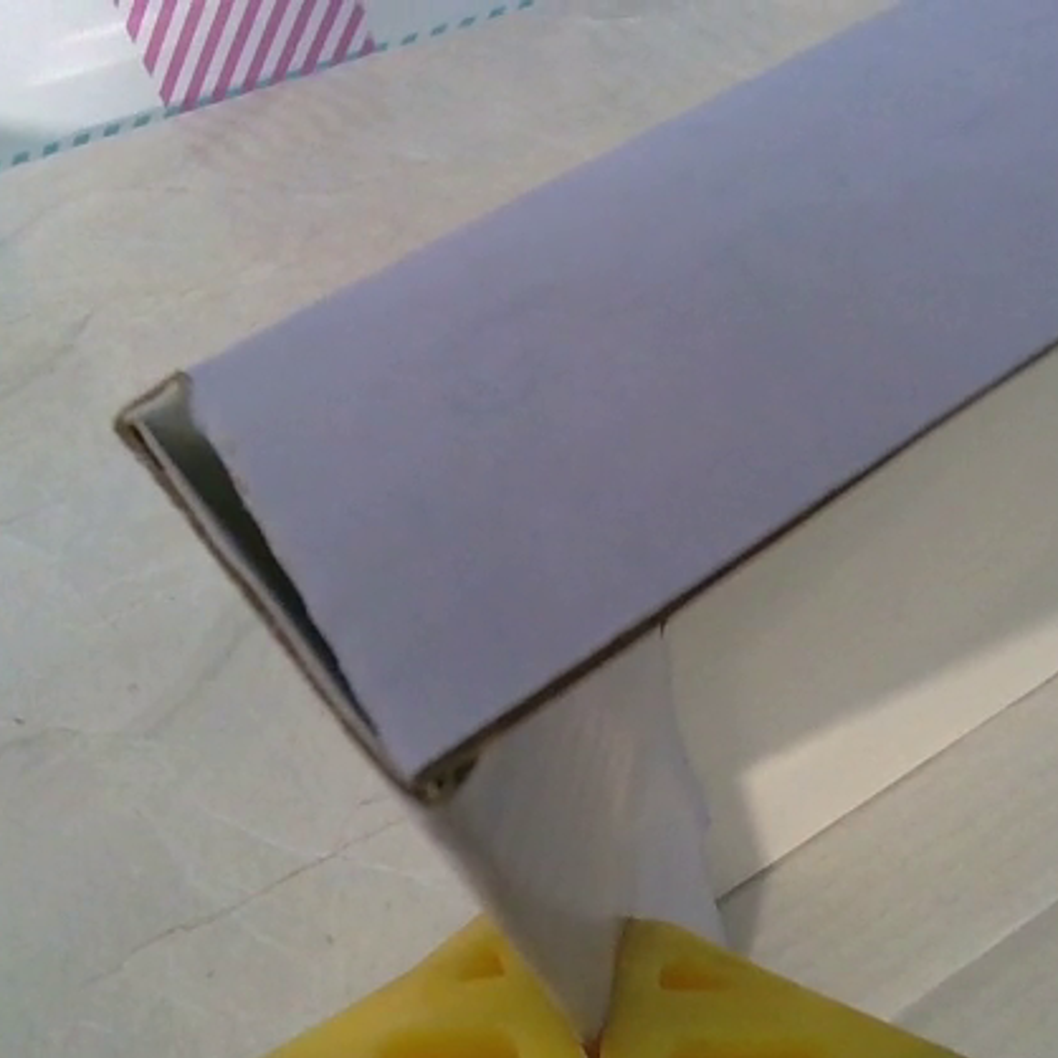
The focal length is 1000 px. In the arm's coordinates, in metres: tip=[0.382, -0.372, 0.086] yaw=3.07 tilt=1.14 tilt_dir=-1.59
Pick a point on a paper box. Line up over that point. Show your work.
Paper box: pixel (545, 444)
Where the gripper would land: (604, 986)
Error right in the picture: about 0.004 m
Error up in the picture: about 0.005 m
Picture right, in the arm's axes = (cos(yaw), sin(yaw)) = (cos(3.07), sin(3.07)) = (-0.997, 0.072)
Picture up, in the arm's axes = (-sin(yaw), cos(yaw)) = (-0.072, -0.997)
Move = error right * picture right + error up * picture up = 0.004 * (-0.997, 0.072) + 0.005 * (-0.072, -0.997) = (-0.004, -0.005) m
New position = tip + move = (0.382, -0.372) + (-0.004, -0.005) = (0.378, -0.377) m
Distance to move = sqrt((-0.004)^2 + (-0.005)^2) = 0.006 m
Lined up before the move (within 0.02 m)? 0.006 < 0.02, so yes
